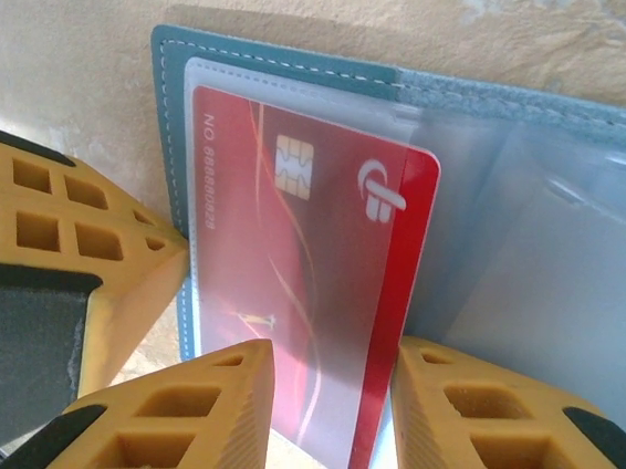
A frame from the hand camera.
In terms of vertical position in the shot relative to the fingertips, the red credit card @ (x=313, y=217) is further up.
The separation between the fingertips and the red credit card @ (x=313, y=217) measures 3.3 cm.
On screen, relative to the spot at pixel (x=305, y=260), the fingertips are lower.
